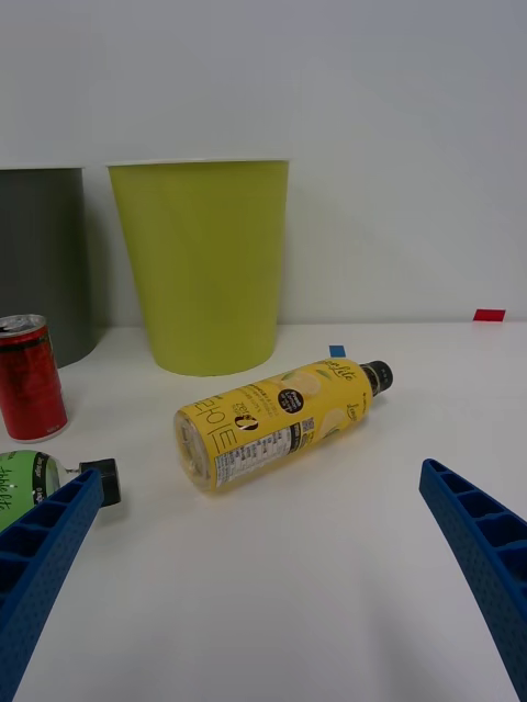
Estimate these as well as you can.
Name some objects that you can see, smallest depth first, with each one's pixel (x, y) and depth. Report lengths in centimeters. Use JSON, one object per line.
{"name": "green bottle", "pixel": [27, 477], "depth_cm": 24.7}
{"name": "yellow bottle", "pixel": [228, 437], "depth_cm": 29.7}
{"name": "red can", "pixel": [32, 407], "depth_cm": 37.5}
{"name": "yellow-green bin", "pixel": [204, 239], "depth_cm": 41.9}
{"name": "dark gray bin", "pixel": [44, 260], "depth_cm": 46.9}

